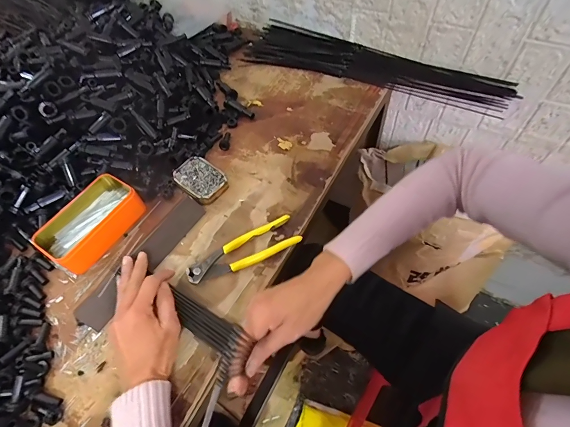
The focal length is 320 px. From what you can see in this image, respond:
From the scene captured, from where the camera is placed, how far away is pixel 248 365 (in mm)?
330

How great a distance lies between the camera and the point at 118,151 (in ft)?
1.815

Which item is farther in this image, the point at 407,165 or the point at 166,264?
the point at 407,165

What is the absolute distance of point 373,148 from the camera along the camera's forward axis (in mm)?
806

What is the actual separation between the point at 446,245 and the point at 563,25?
39.4 cm

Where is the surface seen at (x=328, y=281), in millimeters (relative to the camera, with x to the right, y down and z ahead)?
(48, 76, 363)

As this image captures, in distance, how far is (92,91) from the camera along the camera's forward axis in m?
0.561

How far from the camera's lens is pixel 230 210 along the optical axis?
51.6 centimetres

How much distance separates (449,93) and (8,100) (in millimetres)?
757

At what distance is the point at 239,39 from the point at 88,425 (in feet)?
2.409

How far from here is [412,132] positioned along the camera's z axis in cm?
77.1

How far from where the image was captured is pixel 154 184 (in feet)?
1.770

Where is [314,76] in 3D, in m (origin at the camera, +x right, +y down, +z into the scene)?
(0.060, -0.279, 0.659)

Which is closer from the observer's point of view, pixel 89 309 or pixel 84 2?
pixel 89 309

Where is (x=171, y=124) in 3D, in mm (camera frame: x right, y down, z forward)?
(-201, -158, 577)

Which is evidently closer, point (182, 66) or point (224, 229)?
point (224, 229)

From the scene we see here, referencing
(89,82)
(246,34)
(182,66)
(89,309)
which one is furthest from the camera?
(246,34)

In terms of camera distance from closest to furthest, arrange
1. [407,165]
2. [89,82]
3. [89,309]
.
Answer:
[89,309] → [89,82] → [407,165]

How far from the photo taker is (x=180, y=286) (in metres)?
0.455

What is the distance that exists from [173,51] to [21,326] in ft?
1.826

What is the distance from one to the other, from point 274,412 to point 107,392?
72.0 centimetres

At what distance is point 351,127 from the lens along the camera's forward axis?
581 millimetres

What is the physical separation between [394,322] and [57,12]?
969 mm
